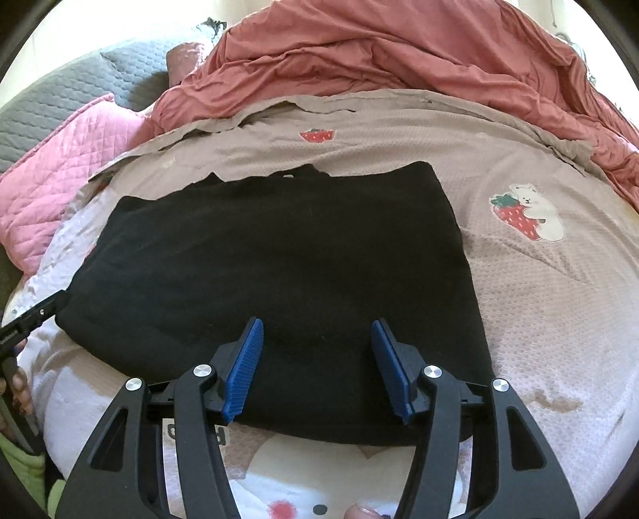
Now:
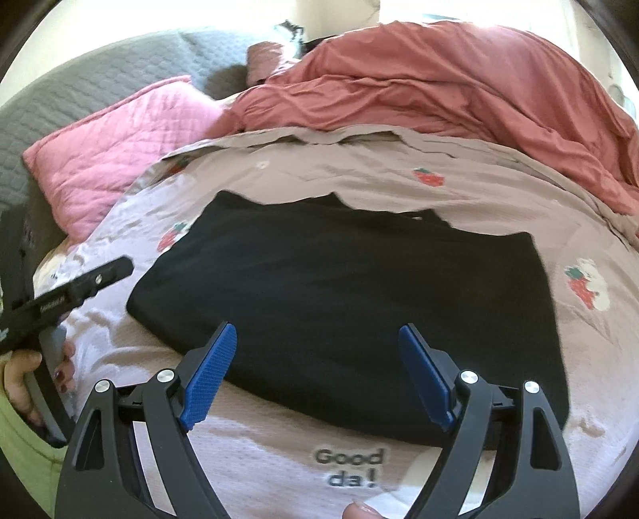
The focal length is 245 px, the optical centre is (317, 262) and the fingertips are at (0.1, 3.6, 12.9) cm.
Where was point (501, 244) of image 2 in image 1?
[391, 181]
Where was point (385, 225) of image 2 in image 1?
[259, 190]
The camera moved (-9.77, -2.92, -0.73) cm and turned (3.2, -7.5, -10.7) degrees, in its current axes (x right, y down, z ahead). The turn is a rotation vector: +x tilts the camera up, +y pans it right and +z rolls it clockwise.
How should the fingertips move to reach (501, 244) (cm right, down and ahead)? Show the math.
Same point in image 1: (391, 181)
Lens distortion: too large to triangulate
Depth: about 21.0 cm
Right of the camera: about 20.0 cm
Down from the camera: about -2.0 cm
Offset = (right, down, depth) - fingertips = (20.0, -2.0, 21.0) - (0.1, 3.6, 12.9) = (19.9, -5.6, 8.1) cm
Is that point where the fingertips would close? no
